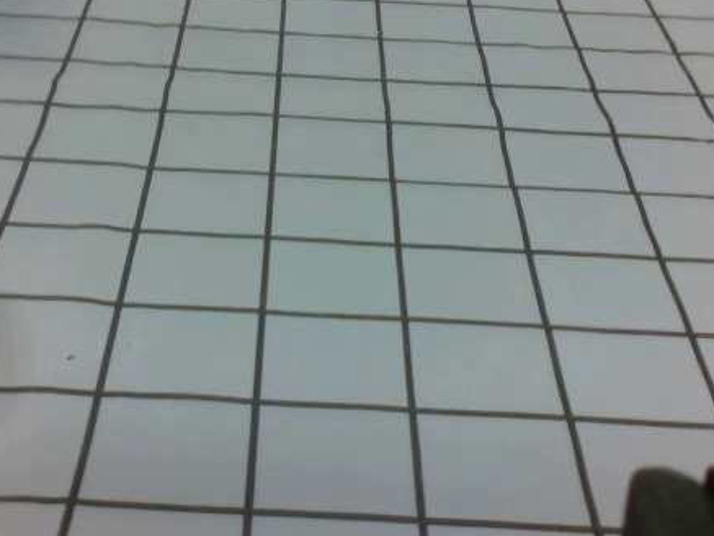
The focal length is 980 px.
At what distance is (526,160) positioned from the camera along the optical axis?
417 mm

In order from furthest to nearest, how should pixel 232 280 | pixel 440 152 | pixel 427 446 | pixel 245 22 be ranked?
pixel 245 22 > pixel 440 152 > pixel 232 280 > pixel 427 446

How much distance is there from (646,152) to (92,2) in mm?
267

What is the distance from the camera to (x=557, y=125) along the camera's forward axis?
44.0cm

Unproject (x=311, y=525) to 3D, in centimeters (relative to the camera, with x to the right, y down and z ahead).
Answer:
(-1.3, 7.1, 27.1)

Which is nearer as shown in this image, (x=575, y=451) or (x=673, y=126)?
(x=575, y=451)

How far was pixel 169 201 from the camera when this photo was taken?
1.210 feet

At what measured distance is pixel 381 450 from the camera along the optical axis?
29.4 centimetres

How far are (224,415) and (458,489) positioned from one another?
7.2 cm

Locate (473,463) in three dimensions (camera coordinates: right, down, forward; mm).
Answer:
(34, 58, 294)

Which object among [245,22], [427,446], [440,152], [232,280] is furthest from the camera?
[245,22]

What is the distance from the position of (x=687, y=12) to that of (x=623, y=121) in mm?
127

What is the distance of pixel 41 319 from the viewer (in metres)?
0.315

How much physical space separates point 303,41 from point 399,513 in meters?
0.263

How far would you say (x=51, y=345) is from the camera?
0.308 meters

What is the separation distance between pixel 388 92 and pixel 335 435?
198 millimetres

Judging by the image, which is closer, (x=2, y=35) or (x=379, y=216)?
(x=379, y=216)

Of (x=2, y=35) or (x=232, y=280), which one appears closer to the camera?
(x=232, y=280)

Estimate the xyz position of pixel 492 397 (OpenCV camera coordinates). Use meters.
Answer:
(0.043, 0.041, 0.315)

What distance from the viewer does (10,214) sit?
0.352 meters

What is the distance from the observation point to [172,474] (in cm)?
27.8

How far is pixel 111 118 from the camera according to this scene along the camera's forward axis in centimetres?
40.5

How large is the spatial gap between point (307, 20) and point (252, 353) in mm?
226
